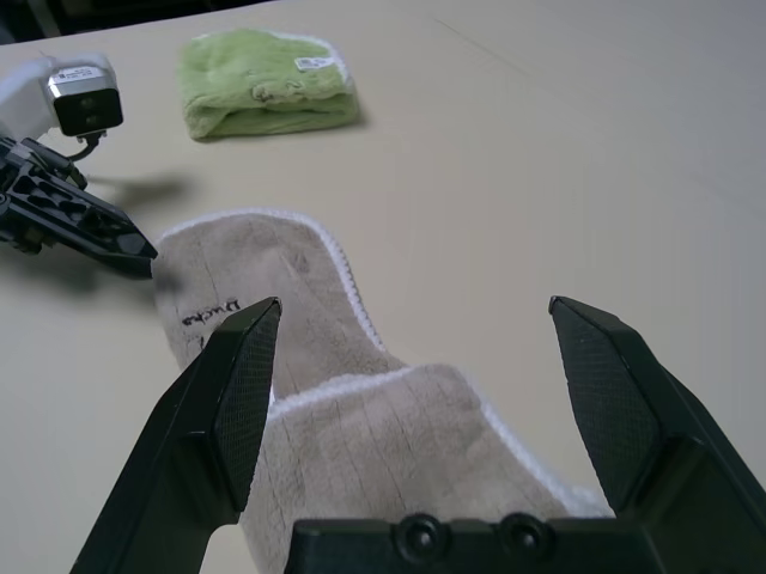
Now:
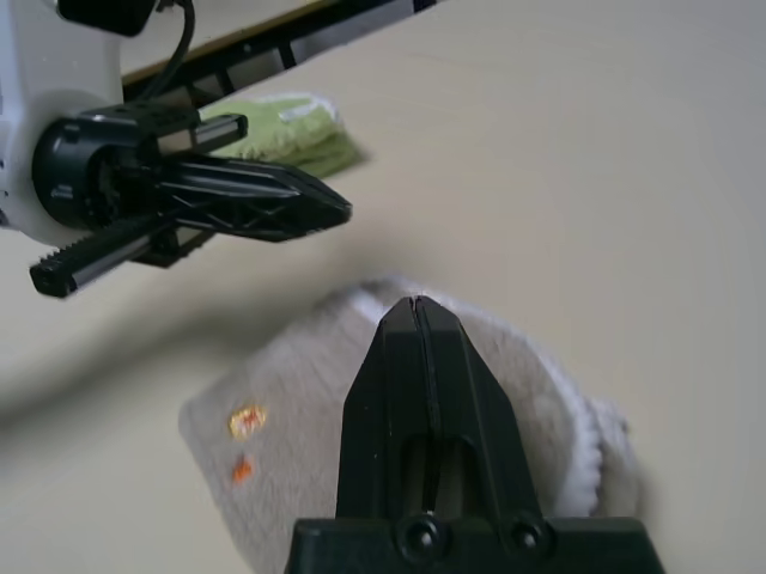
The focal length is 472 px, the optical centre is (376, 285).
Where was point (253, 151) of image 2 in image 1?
[263, 90]
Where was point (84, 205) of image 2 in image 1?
moved
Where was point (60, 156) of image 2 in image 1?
moved
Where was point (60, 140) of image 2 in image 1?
moved
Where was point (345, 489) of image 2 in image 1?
on the gripper
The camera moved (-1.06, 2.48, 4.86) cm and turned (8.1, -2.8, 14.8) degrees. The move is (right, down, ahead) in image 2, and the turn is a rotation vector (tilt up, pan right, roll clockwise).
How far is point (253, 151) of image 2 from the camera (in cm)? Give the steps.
Match in image 1: (263, 90)
Lens distortion: small
Corrected for the turn = (263, 90) rotated by (-8.1, 2.8, -14.8) degrees = (256, 195)
Disparity in y = 195 - 151 = 44 px
Pixels from centre = 195 - 285 = -90 px
Depth = (focal length · move down - pixels from centre · move ahead) / disparity = (472 · 2.48 - (-90) · 4.86) / 44 = (1170.56 - (-437.4)) / 44 = 1607.96 / 44 = 36.5 cm
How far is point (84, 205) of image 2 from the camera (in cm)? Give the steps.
Match in image 1: it moved, so can't triangulate
Estimated depth ≈ 20.3 cm
